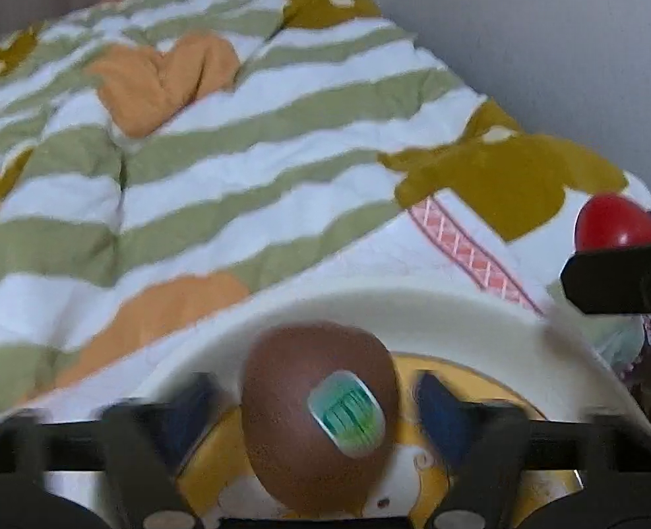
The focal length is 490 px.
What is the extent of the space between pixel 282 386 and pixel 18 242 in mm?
384

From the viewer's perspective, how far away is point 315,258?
0.402 m

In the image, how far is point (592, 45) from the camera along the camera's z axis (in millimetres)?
583

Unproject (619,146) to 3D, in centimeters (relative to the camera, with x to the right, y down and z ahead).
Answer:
(43.4, -17.4, 61.8)

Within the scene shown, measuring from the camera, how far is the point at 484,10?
742 millimetres

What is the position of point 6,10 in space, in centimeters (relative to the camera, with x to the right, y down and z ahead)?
(-74.1, -59.9, 85.7)

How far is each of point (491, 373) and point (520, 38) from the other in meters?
0.709

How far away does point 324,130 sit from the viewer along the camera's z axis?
0.580m

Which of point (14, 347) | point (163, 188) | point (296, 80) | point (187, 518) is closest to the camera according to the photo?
point (187, 518)

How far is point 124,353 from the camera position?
0.366 meters

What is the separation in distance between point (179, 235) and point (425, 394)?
0.400 meters

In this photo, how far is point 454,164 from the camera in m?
0.431

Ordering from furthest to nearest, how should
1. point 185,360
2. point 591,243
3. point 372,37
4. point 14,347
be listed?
point 372,37 > point 14,347 > point 185,360 > point 591,243

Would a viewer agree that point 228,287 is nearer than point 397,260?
No

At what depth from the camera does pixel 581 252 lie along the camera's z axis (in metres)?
0.123

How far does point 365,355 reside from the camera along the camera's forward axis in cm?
15.0

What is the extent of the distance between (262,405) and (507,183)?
1.085ft

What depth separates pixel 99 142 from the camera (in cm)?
51.9

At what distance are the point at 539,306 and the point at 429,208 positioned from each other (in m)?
0.079

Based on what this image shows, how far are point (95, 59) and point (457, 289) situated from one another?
70.1cm

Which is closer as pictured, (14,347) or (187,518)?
(187,518)

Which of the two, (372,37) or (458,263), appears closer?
(458,263)

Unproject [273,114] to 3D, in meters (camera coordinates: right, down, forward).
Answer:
(-0.066, -0.191, 0.605)
